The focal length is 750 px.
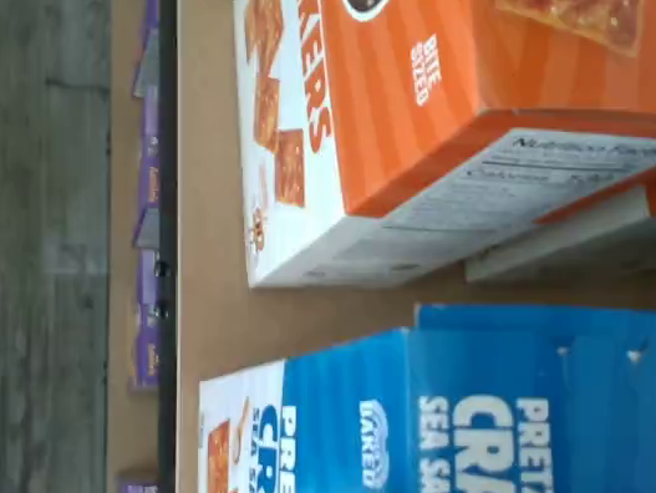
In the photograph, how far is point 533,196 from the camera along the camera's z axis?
8.17 inches

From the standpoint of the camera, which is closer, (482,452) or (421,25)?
(482,452)

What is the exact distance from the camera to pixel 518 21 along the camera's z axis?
0.153 m

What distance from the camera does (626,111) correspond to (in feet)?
0.507

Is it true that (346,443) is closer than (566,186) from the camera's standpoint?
Yes

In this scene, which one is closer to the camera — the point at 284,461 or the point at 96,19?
the point at 284,461

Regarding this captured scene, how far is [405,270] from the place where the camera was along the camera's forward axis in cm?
31.1

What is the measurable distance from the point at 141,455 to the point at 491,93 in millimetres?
863

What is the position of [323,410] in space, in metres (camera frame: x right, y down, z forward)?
(-0.001, 0.035, 0.161)

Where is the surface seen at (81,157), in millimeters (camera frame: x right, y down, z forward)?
(-343, -124, 1063)

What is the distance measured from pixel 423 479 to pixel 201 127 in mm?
265

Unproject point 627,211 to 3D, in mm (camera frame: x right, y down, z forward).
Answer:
(106, -12, 265)

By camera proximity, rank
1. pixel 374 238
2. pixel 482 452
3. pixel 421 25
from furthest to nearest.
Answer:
pixel 374 238 > pixel 421 25 > pixel 482 452

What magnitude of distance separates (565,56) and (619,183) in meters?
0.061

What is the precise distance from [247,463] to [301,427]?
0.061 metres

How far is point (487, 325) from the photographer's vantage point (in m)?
0.127

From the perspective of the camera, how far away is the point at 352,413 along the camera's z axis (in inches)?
5.65

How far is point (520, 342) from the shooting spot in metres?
0.127

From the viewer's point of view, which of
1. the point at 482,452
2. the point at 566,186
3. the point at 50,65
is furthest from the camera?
the point at 50,65

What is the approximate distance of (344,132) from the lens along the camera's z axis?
219 millimetres

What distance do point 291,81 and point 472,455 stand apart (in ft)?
0.582

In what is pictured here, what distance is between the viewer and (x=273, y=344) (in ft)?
1.124

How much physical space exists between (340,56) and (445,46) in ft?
0.209
